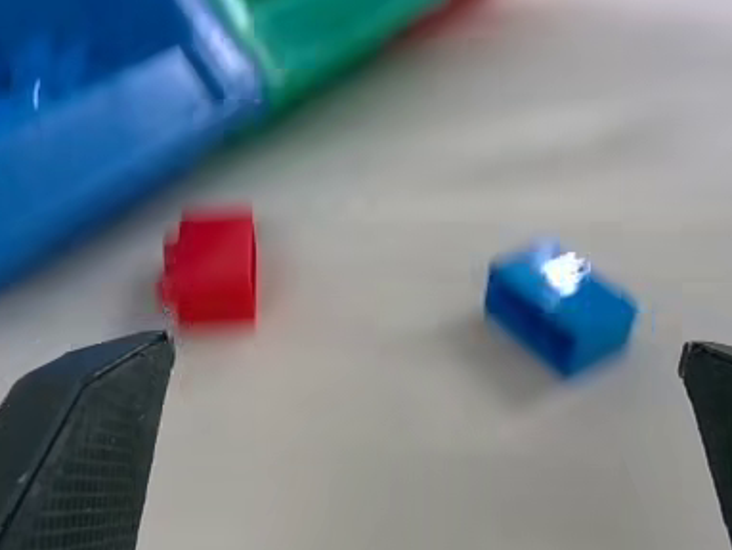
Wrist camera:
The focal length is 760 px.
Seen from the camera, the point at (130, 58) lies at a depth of 10 inches.
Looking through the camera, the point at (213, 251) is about 8 inches away.
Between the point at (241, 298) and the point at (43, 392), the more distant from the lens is the point at (241, 298).
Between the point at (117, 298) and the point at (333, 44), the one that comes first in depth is the point at (117, 298).
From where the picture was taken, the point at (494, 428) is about 7 inches away.
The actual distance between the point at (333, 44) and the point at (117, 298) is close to 5 inches.
